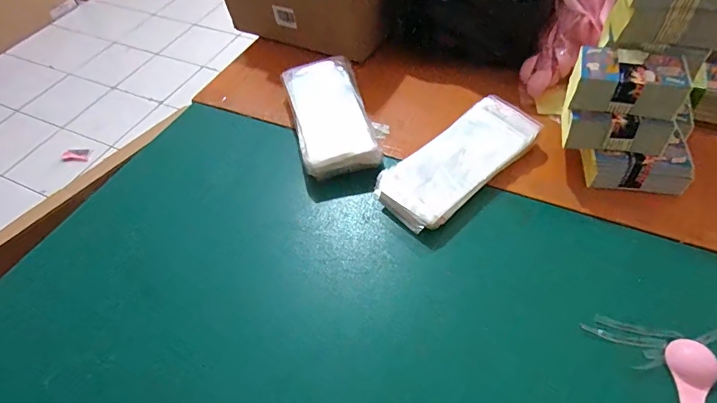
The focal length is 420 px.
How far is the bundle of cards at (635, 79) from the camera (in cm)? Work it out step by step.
Edge pixels: (569, 77), (690, 91)
Real span ≈ 12.0 cm
Span in pixels = √((690 - 569)² + (91 - 77)²) = 122 px
Depth = focal length · real span / span in pixels = 420 · 12.0 / 122 = 41.3 cm
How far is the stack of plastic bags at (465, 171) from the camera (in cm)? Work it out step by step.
Edge pixels: (392, 214), (526, 113)
Real span ≈ 18.8 cm
Span in pixels = √((526 - 392)² + (214 - 113)²) = 168 px
Depth = focal length · real span / span in pixels = 420 · 18.8 / 168 = 47.0 cm
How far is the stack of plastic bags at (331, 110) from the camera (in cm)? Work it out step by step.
Edge pixels: (314, 61), (346, 173)
Real span ≈ 14.5 cm
Span in pixels = √((346 - 314)² + (173 - 61)²) = 116 px
Depth = focal length · real span / span in pixels = 420 · 14.5 / 116 = 52.5 cm
